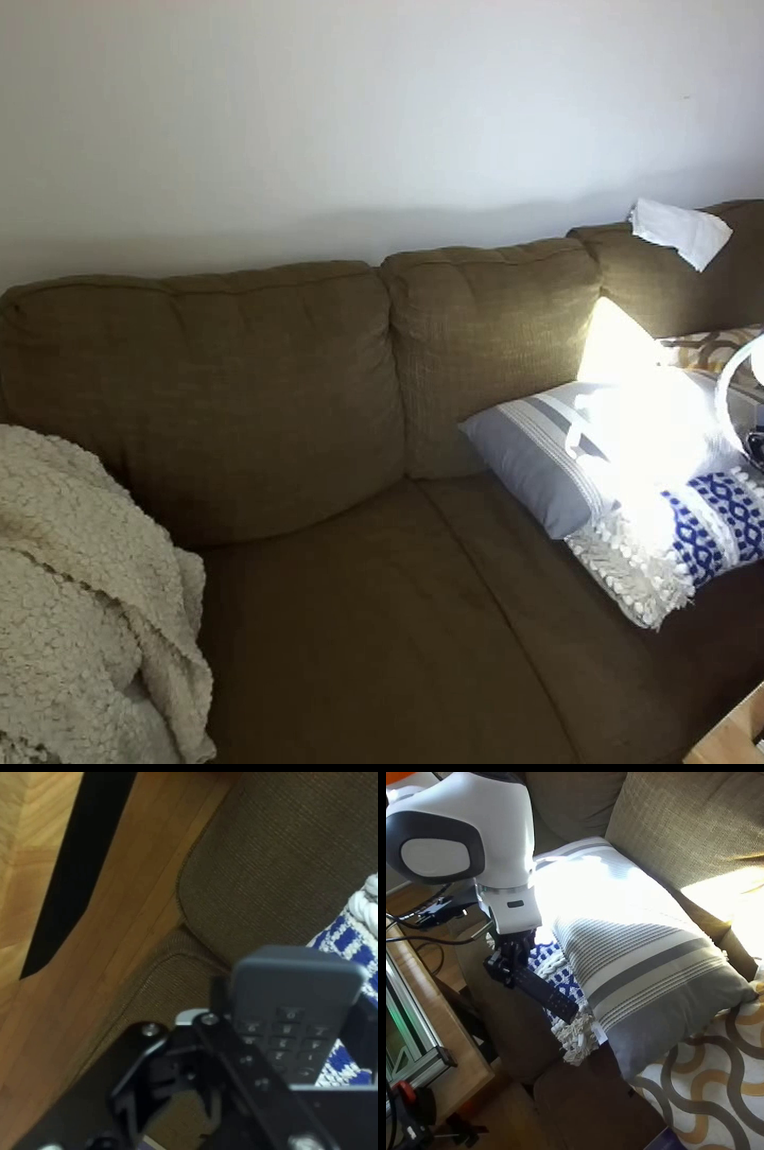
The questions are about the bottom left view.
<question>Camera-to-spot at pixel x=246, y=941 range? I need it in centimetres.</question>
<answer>approximately 42.8 cm</answer>
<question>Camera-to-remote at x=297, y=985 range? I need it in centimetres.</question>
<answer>approximately 13.2 cm</answer>
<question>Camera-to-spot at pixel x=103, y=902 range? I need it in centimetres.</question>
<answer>approximately 109.1 cm</answer>
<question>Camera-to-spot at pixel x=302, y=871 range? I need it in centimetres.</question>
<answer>approximately 37.1 cm</answer>
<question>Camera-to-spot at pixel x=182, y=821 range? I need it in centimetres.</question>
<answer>approximately 94.2 cm</answer>
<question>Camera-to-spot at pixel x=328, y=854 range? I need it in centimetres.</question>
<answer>approximately 35.5 cm</answer>
